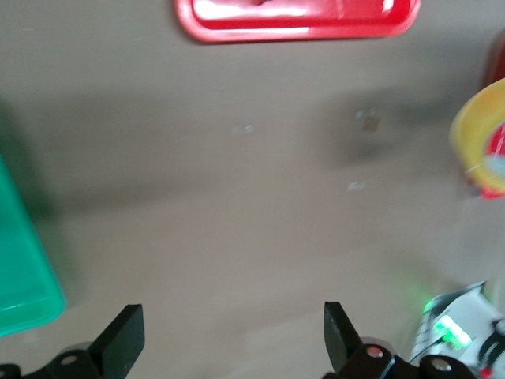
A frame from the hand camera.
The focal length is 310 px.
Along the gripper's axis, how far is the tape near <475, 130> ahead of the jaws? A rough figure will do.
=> 20 cm.
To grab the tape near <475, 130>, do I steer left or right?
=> Right.
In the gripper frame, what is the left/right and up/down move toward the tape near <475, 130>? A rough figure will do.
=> Right by 27 cm, then up by 12 cm.
